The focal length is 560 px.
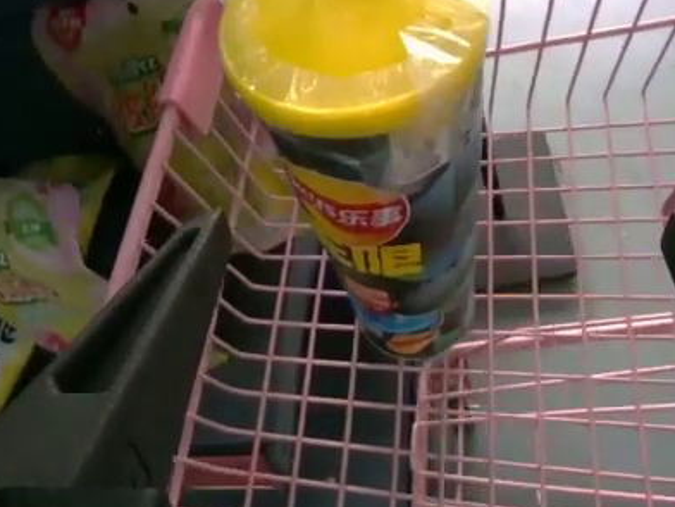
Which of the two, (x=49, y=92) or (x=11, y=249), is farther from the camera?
(x=49, y=92)

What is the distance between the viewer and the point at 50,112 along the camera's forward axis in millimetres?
540

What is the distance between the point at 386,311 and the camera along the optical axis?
0.241 m

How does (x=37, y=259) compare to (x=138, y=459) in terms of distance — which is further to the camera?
(x=37, y=259)

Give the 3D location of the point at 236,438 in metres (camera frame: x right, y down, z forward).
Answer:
(-0.071, 0.133, 0.420)

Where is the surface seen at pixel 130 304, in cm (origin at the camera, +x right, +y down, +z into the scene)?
(-3.3, 0.8, 9.6)

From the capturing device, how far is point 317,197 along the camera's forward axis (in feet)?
0.558

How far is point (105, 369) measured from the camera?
89mm

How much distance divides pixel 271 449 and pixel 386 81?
34.8 cm

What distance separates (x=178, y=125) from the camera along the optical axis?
27.8 centimetres

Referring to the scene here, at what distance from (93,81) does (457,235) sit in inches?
12.82

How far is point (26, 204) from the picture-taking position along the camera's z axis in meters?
0.321

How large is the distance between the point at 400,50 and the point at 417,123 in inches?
0.68

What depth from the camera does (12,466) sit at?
7.0 centimetres

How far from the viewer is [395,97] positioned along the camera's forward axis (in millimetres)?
128

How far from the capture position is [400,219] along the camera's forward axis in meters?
0.172

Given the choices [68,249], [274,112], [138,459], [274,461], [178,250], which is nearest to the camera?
[138,459]

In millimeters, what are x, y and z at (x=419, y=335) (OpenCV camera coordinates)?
(39, 39, 270)

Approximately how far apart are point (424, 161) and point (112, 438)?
10.2 cm

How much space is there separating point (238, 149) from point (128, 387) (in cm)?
34.8

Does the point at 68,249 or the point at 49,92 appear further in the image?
the point at 49,92

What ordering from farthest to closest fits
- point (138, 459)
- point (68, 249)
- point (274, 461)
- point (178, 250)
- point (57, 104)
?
1. point (57, 104)
2. point (274, 461)
3. point (68, 249)
4. point (178, 250)
5. point (138, 459)
